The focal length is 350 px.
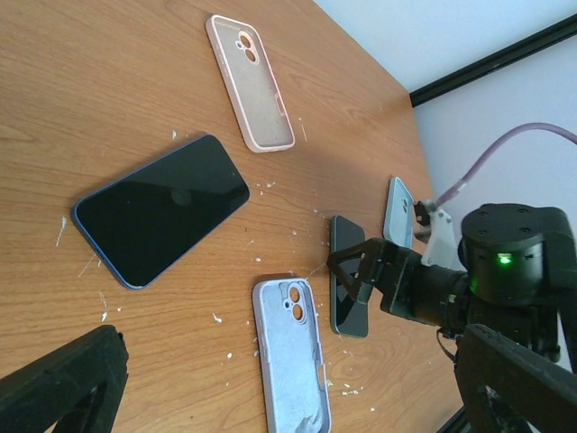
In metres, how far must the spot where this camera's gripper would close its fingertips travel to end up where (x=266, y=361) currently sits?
0.230

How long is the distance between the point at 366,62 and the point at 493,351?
73.0 centimetres

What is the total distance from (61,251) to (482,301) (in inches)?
12.30

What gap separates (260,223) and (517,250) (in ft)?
0.712

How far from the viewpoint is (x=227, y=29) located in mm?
387

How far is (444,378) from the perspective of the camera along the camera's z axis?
1.974 feet

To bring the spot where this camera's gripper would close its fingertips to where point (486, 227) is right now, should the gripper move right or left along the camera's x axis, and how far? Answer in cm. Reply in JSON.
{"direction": "right", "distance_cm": 14.9}

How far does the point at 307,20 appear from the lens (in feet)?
1.820

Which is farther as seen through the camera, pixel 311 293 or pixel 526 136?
pixel 526 136

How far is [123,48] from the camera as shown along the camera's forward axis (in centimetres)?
28.2

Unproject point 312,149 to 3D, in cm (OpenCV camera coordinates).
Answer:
(3.5, -9.0, 46.4)

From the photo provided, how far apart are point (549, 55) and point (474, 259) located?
2.447ft

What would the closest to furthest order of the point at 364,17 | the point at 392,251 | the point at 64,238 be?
1. the point at 64,238
2. the point at 392,251
3. the point at 364,17

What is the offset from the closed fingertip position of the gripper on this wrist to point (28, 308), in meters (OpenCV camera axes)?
(-0.144, 0.016, 0.098)

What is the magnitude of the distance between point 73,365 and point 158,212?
198 mm

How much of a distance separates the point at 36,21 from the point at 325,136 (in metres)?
0.346

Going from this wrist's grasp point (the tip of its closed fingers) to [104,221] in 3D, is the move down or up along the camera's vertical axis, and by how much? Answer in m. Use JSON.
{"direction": "up", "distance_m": 0.032}

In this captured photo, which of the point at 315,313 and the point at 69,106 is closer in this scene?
the point at 69,106

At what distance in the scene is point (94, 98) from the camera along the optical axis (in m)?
0.253

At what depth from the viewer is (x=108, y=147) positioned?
0.827 feet

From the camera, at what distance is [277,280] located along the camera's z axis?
340mm

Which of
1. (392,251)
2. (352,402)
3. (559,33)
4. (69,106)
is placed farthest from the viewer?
(559,33)

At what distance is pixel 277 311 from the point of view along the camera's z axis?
33.6 cm

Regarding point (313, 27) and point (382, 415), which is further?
point (313, 27)

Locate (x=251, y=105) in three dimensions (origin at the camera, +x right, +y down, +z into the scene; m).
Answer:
(-0.037, -0.123, 0.385)

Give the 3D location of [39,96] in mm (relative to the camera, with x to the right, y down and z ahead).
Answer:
(-159, -78, 225)

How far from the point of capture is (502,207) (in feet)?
0.907
